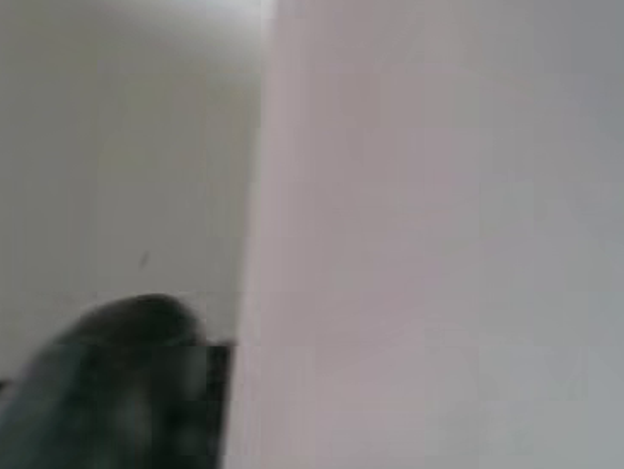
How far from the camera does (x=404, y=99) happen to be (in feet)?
0.194

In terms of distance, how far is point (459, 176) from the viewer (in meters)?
0.058

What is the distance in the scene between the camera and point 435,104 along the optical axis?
58 millimetres

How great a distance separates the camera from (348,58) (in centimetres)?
6.2

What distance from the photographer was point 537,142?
0.055m
